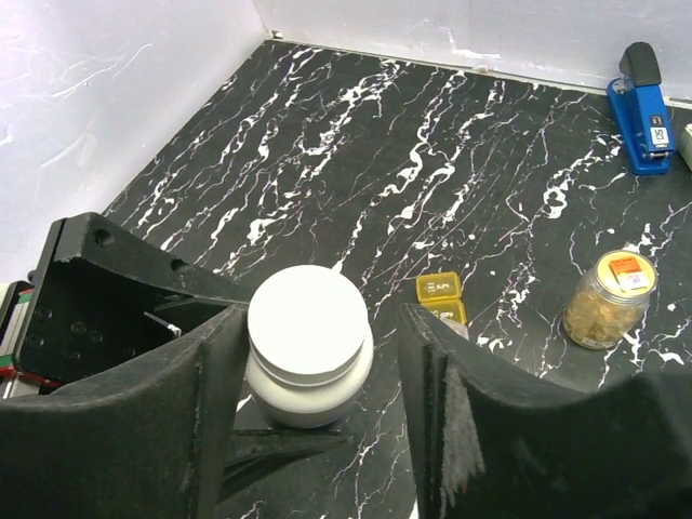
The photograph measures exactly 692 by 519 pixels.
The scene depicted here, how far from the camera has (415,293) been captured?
1.447 feet

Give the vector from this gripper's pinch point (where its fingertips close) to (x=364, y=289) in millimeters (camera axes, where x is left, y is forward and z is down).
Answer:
(-28, 308, 11)

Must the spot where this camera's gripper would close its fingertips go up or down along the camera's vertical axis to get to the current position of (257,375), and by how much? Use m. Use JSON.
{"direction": "down", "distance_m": 0.021}

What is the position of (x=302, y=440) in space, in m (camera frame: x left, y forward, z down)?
(0.018, 0.171, 0.072)

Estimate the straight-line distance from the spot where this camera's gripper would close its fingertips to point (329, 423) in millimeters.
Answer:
51

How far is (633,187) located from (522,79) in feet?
0.709

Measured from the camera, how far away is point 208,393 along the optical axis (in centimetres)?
9.4

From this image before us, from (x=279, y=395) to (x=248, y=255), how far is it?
1.278 ft

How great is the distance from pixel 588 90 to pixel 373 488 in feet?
1.718

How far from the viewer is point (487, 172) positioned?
0.498 metres

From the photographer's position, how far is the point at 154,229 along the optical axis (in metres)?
0.581

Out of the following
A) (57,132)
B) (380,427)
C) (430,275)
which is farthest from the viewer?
(57,132)

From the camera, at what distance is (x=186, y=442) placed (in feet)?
0.265

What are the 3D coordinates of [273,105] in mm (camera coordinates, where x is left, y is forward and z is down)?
(115, 661, -246)

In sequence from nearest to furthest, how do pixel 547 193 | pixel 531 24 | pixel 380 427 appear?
pixel 380 427, pixel 547 193, pixel 531 24

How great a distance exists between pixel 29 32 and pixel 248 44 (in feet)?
1.135

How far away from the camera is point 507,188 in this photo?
48.1cm

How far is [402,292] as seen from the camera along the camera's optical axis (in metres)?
0.444

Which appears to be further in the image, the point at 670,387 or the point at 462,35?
the point at 462,35

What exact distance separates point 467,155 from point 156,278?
43.6 cm

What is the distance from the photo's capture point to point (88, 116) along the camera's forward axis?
23.37 inches

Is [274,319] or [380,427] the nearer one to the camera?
[274,319]

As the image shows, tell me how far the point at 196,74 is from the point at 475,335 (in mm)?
619

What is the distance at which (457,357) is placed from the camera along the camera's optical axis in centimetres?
9.2

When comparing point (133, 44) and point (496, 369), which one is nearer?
point (496, 369)

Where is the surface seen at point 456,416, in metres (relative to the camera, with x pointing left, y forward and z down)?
(-0.019, 0.073, 0.026)

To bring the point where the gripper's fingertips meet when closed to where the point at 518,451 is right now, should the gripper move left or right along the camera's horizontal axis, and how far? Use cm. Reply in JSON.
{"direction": "right", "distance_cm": 3.0}
